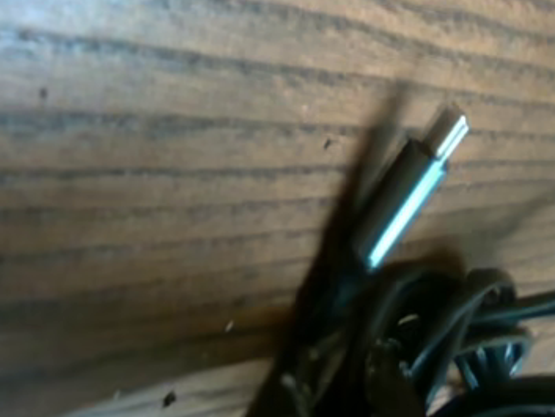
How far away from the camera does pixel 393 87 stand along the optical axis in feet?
0.269

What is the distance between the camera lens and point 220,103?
0.216 ft

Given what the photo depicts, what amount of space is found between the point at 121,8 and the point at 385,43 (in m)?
0.040

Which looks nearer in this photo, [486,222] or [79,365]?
[79,365]

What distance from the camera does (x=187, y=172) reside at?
0.069m

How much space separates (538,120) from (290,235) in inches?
2.88

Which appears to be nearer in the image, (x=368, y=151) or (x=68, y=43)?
(x=68, y=43)

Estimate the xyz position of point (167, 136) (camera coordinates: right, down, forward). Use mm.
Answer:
(-13, -9, 64)

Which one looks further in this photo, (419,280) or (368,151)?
(419,280)

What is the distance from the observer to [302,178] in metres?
0.081

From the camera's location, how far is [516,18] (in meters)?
0.092

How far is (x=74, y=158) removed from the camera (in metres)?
0.059

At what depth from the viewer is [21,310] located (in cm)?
6.6

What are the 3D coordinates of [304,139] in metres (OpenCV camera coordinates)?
(0.004, -0.010, 0.077)

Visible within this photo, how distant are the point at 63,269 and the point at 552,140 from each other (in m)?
0.118

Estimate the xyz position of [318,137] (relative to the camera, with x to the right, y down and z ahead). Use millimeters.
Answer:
(6, -11, 79)

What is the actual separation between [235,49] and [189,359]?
5.2 cm

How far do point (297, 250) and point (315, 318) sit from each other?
0.061ft

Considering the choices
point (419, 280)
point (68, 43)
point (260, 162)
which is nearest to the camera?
point (68, 43)

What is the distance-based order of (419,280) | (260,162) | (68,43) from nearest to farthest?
1. (68,43)
2. (260,162)
3. (419,280)

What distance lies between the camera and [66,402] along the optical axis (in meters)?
0.077

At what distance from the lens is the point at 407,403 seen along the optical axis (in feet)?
0.225

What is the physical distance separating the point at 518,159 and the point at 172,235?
0.090 m
